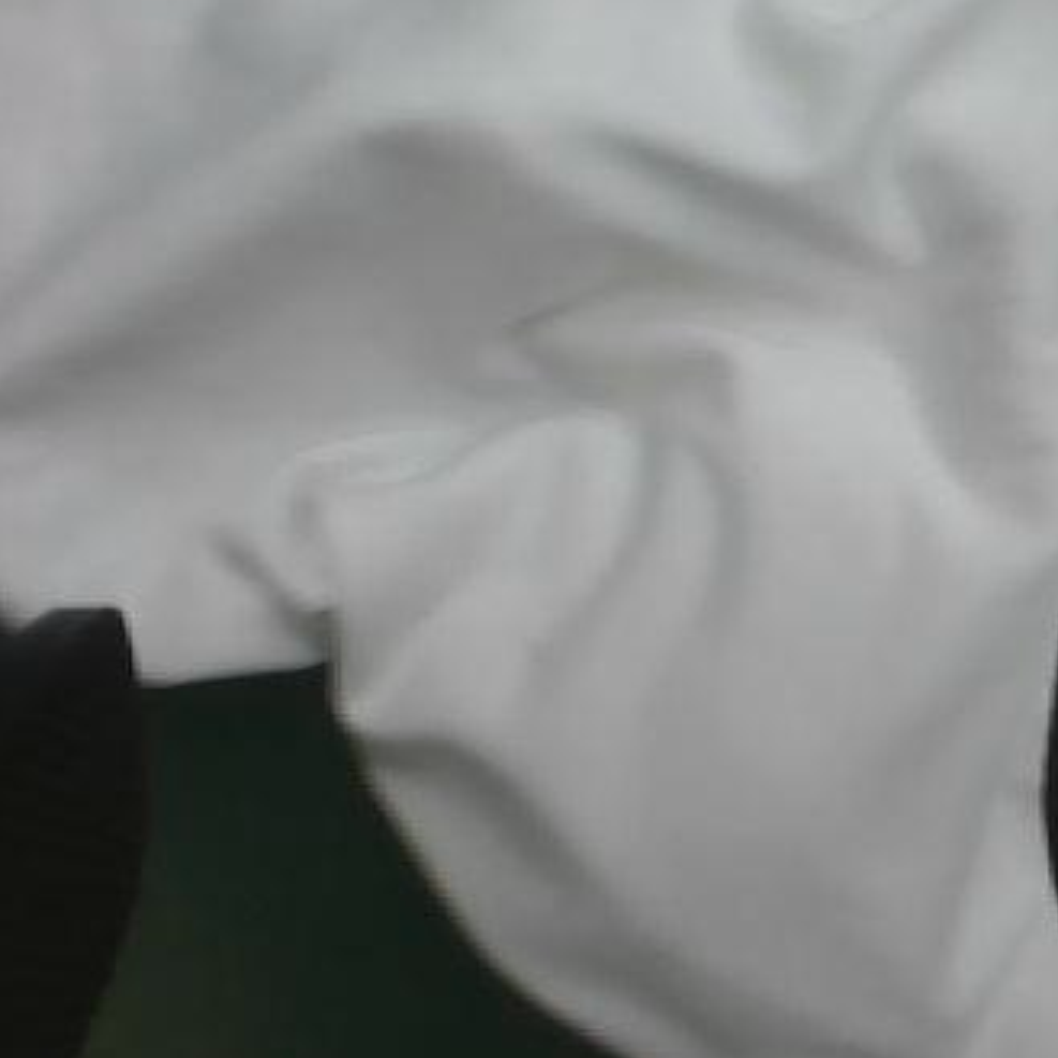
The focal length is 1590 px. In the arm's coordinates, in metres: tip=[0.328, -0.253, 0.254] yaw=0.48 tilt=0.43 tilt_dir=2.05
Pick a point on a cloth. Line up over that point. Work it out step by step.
Cloth: pixel (622, 252)
Where the gripper would land: (604, 539)
Offset right in the image ≈ 0.004 m
Offset up in the image ≈ 0.050 m
Image right, in the arm's axes = (cos(yaw), sin(yaw)) = (cos(0.48), sin(0.48)) = (0.887, 0.462)
Image up, in the arm's axes = (-sin(yaw), cos(yaw)) = (-0.462, 0.887)
Move = offset right × image right + offset up × image up = 0.004 × (0.887, 0.462) + 0.050 × (-0.462, 0.887) = (-0.020, 0.046) m
Goal = tip + move = (0.328, -0.253) + (-0.020, 0.046) = (0.308, -0.207) m
Distance to move = √((-0.020)² + 0.046²) = 0.050 m
Lined up already (within 0.02 m)? 0.050 ≥ 0.02, so no
